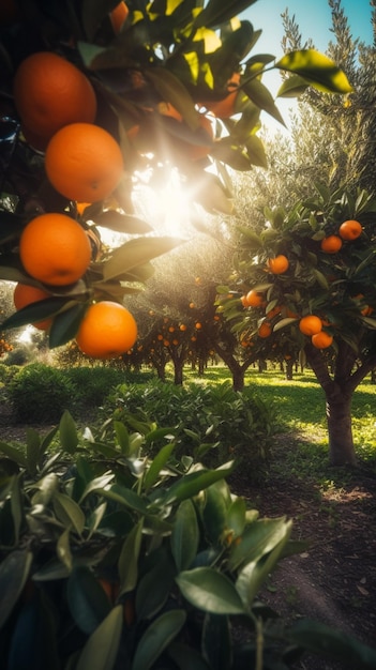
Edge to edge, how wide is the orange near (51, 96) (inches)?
2.9
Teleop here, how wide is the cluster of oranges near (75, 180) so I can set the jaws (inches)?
3.8
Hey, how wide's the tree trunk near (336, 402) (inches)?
5.6
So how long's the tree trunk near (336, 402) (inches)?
26.6
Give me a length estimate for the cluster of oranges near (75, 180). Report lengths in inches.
11.2
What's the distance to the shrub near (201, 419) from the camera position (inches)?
85.7
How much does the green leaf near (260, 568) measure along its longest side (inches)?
3.2
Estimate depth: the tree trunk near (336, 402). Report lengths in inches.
94.4
